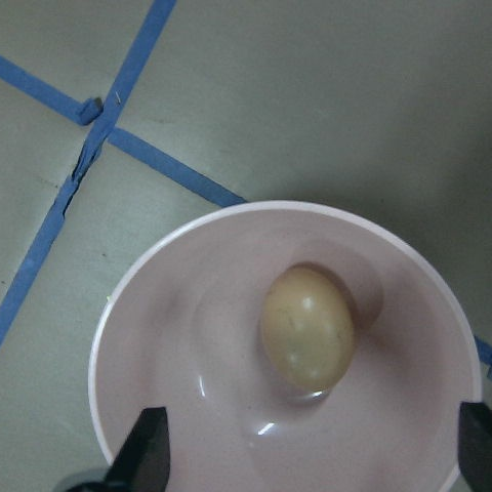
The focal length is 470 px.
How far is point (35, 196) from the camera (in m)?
0.245
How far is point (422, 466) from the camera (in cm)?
19.9
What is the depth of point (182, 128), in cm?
23.6
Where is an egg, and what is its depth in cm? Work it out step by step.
Location: (308, 332)
Opposite edges: (307, 268), (307, 391)
Size in pixels = 391 - 268 = 123 px
Physical size: about 5.6 cm
Depth = focal length * physical size / size in pixels = 470 * 5.6 / 123 = 21.4 cm
